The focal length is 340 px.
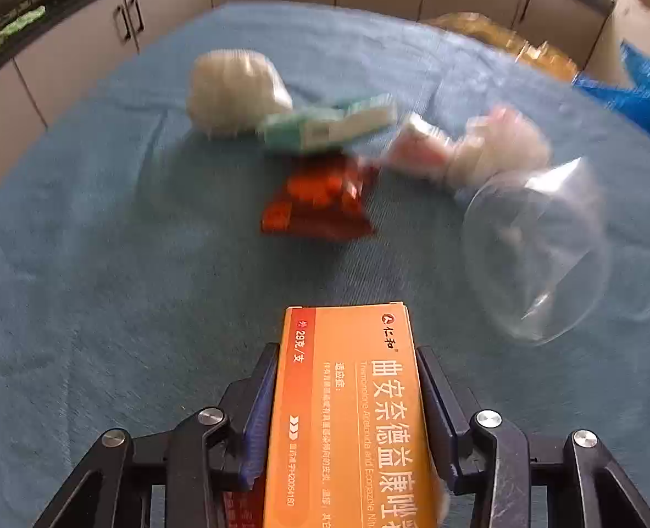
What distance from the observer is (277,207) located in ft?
0.488

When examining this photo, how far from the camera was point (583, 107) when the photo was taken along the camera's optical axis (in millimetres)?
269

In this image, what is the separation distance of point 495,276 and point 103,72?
43.82 inches

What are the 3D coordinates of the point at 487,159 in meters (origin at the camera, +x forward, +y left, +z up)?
(0.160, -0.086, 0.056)

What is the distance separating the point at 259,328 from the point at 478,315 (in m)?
0.106

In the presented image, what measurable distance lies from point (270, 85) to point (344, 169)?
0.089 m

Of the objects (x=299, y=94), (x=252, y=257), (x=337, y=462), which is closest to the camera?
(x=337, y=462)

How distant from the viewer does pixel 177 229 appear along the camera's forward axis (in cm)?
17.7

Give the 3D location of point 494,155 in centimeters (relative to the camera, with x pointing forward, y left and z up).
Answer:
(15.9, -9.1, 5.9)

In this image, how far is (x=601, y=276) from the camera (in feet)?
0.538

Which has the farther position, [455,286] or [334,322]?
[455,286]

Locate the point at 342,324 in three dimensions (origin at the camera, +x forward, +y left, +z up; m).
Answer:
(0.118, -0.006, -0.022)

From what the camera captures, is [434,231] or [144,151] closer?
[434,231]

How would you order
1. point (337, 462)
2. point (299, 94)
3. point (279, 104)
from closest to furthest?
1. point (337, 462)
2. point (279, 104)
3. point (299, 94)

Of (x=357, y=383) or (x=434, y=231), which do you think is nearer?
(x=357, y=383)

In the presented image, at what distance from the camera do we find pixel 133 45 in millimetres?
779

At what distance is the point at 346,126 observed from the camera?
0.147 meters

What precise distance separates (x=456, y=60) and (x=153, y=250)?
33.0 centimetres

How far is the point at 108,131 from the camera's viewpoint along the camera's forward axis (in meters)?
0.228

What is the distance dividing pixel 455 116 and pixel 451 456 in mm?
243

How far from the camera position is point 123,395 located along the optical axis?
131 millimetres

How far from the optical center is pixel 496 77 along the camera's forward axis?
0.276m

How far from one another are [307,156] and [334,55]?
0.185 meters
